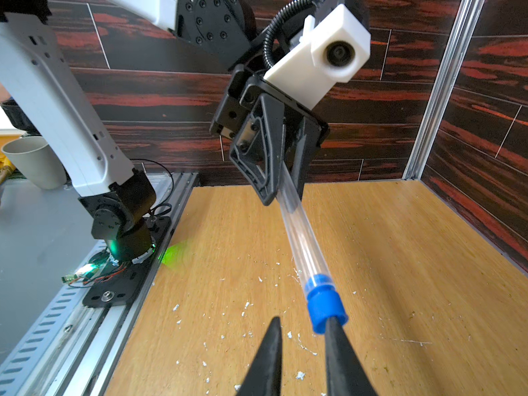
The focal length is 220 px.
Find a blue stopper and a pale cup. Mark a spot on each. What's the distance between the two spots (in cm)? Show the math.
Blue stopper: at (323, 302), depth ≈ 9.8 cm
Pale cup: at (34, 162), depth ≈ 56.5 cm
Difference across the image ≈ 68.7 cm
Depth difference = 56.5 - 9.8 = 46.7 cm
Total distance = sqrt(difference across the image^2 + depth difference^2) = sqrt(68.7^2 + 46.7^2) = 83.1 cm
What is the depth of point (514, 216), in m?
0.484
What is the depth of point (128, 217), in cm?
36.2
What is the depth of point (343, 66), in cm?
16.3
